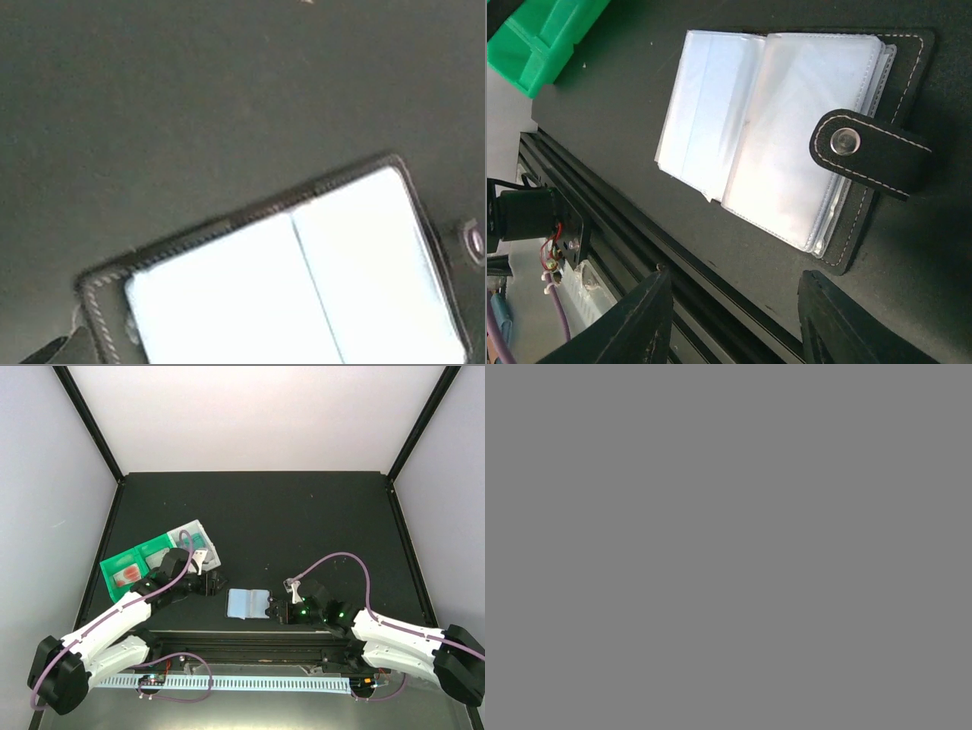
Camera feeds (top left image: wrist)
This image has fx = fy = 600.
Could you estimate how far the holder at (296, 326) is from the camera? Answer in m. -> 0.217
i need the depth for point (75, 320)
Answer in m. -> 0.192
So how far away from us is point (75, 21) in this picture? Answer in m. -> 0.209
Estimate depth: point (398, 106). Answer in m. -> 0.280
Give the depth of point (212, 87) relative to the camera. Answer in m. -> 0.231
